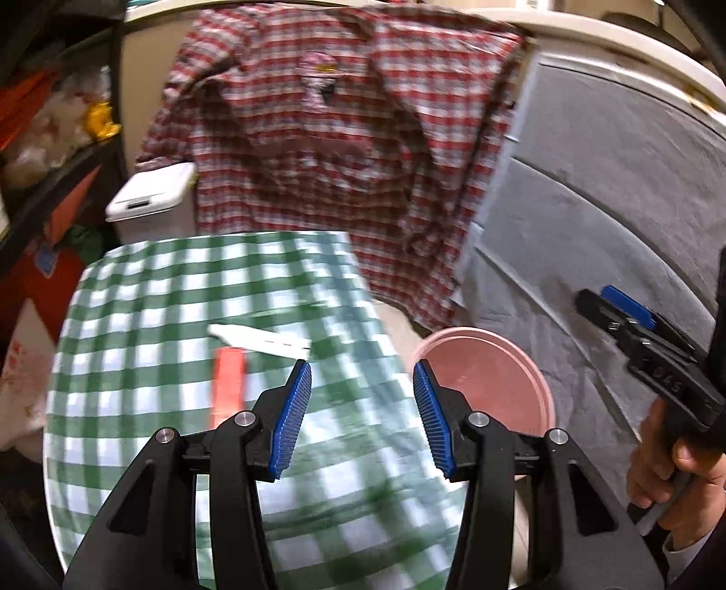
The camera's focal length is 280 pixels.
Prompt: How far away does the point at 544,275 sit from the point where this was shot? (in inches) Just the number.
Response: 15.0

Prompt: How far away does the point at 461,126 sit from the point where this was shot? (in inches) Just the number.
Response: 16.0

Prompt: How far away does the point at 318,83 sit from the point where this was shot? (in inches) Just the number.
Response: 18.9

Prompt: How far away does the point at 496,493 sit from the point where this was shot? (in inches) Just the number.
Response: 1.9

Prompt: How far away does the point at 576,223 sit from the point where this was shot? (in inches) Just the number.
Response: 12.3

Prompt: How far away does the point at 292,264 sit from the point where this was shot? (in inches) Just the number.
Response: 15.9

